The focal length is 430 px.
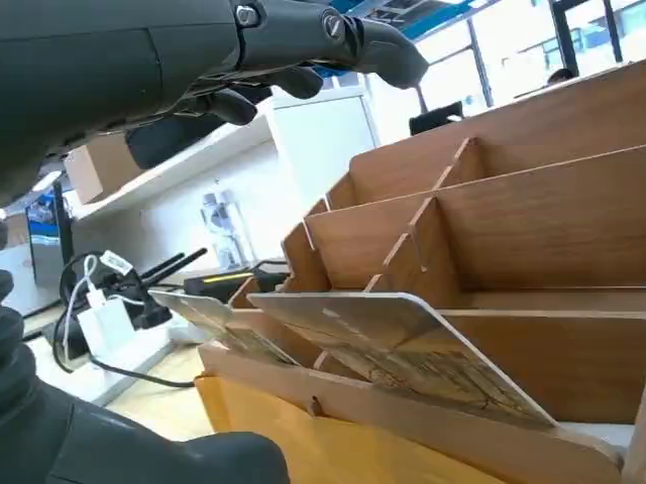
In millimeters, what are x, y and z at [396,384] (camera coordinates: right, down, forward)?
(19, 38, 114)

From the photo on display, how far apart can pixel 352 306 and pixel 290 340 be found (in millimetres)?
92

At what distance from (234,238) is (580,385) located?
36.41 inches

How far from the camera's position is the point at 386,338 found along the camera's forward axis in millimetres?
83

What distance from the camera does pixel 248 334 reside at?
150mm

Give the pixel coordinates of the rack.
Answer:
[526, 222]

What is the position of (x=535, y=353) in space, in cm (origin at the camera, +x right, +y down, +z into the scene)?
(5.4, 2.9, 11.1)

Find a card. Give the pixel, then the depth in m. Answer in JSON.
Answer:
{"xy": [386, 338], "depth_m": 0.083}

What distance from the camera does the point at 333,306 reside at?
0.080 m

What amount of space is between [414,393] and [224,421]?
0.134 metres

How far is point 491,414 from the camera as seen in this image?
0.310 ft

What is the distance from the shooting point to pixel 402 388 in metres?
0.115

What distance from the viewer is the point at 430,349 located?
0.079 m

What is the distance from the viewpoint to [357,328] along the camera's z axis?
0.085 m

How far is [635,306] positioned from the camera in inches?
5.56

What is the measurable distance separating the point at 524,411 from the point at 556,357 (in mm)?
28
